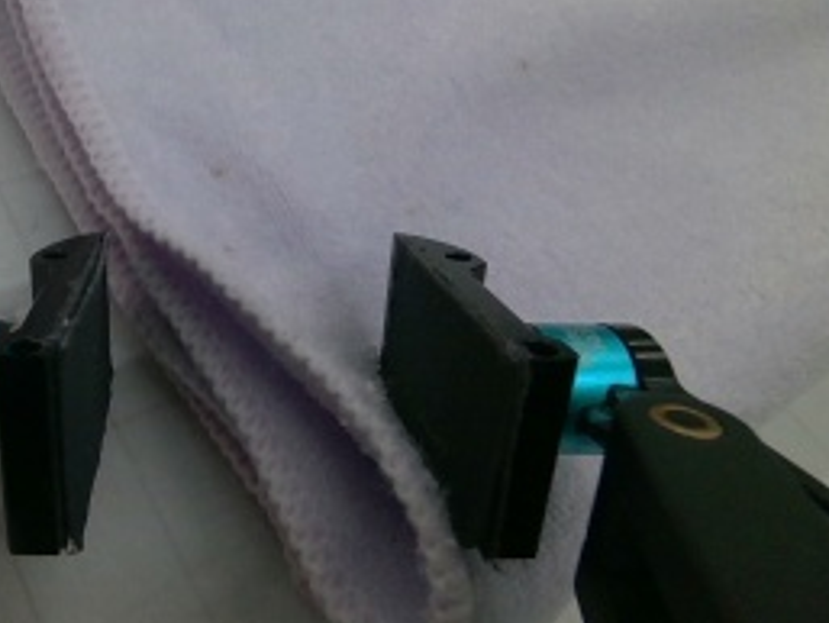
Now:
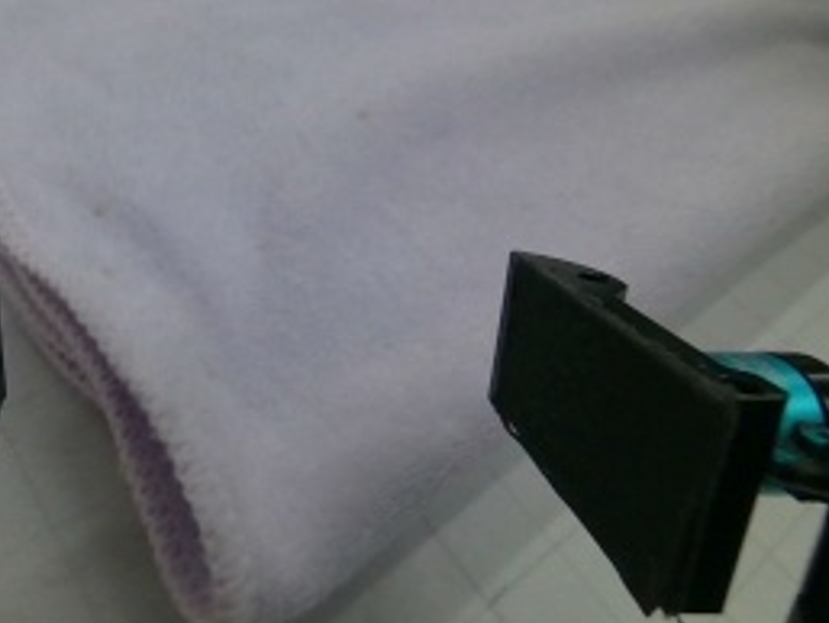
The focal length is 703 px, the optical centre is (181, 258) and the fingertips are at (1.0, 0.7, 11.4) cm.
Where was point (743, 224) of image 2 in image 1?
out of view
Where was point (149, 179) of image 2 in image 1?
[276, 133]
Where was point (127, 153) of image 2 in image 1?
[249, 100]
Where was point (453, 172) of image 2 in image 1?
[621, 137]
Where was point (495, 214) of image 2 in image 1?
[672, 188]
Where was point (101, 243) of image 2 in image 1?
[222, 212]
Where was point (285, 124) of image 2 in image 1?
[431, 67]
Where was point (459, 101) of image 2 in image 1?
[628, 52]
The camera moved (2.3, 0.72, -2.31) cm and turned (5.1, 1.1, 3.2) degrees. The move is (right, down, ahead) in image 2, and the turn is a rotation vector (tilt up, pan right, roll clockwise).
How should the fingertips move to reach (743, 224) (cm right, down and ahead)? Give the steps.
Match in image 1: out of view, so can't triangulate
Estimated depth ≈ 19.1 cm
Right of the camera ≈ 15.5 cm
Down from the camera ≈ -0.9 cm
From the fingertips = (right, down, depth) − fingertips = (15.5, -0.9, 19.1) − (1.0, 0.7, 11.4) = (14.5, -1.6, 7.7) cm
If I closed now, would that point be between the fingertips? no
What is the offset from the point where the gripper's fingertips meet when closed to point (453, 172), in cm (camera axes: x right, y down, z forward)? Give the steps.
Match in image 1: (621, 137)
Lens distortion: small
Corrected for the turn = (621, 137) rotated by (-5.1, -1.1, -3.2) degrees = (592, 178)
Shift in x = 592 − 453 = 139 px
Pixels from centre = 592 − 181 = 411 px
Depth = (focal length × move right − pixels from centre × move ahead) / shift = (703 × 2.3 − 411 × (-2.31)) / 139 = (1616.9 − (-949.41)) / 139 = 2566.31 / 139 = 18.5 cm
Right of the camera = (x − centre x) × depth / focal length = (453 − 181) × 18.5 / 703 = 7.2 cm
Down from the camera = (y − centre y) × depth / focal length = (172 − 258) × 18.5 / 703 = -2.3 cm
From the fingertips = (right, down, depth) − fingertips = (7.2, -2.3, 18.5) − (1.0, 0.7, 11.4) = (6.2, -3.0, 7.1) cm
If I closed now, would that point be between the fingertips? no
